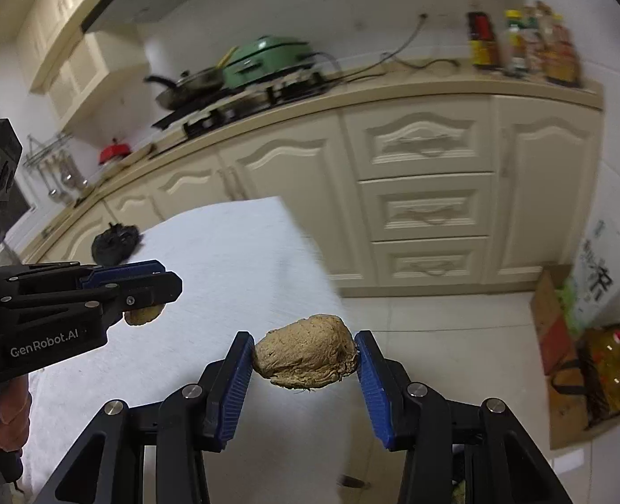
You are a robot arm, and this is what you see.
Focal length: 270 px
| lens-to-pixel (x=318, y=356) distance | 10.2 cm. |
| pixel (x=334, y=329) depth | 11.0 cm. |
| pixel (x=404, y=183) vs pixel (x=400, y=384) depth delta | 65.0 cm. |
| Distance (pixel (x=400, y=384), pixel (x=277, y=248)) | 22.0 cm. |
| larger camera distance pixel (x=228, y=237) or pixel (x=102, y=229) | Pixel (x=102, y=229). |
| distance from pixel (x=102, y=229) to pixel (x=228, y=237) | 119.8 cm. |
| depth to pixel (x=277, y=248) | 28.4 cm. |
